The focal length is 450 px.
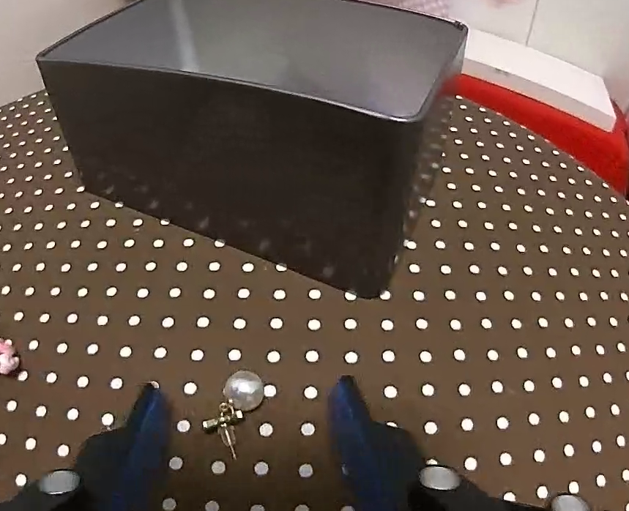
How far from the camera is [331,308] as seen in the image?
151 mm

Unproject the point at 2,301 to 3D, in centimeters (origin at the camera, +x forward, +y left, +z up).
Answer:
(14.5, 12.0, -1.6)

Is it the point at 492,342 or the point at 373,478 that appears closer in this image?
the point at 373,478

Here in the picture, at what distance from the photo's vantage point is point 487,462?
11.7 centimetres

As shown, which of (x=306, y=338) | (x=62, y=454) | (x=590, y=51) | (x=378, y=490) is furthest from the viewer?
(x=590, y=51)

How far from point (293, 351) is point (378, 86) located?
8.9 cm

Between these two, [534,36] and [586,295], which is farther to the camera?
[534,36]

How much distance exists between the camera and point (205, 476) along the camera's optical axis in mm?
111

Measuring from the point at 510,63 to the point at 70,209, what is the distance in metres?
1.236

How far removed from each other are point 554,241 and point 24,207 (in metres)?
0.241

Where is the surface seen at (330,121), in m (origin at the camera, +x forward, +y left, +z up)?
(0.112, -0.005, 0.034)

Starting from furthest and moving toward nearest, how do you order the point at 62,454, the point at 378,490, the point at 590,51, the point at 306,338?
1. the point at 590,51
2. the point at 306,338
3. the point at 62,454
4. the point at 378,490

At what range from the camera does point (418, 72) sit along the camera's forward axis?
0.145m

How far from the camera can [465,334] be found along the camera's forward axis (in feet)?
0.479

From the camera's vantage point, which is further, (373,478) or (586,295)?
(586,295)

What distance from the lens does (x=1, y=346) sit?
0.123 meters

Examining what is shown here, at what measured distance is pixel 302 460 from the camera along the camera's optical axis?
11.6 cm

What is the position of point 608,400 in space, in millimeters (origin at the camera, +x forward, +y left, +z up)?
(130, -106, -47)

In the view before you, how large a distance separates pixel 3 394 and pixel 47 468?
1.33 inches

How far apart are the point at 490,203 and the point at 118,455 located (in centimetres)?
17.5

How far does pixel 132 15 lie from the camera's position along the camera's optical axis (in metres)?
0.172

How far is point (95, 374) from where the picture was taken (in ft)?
0.422
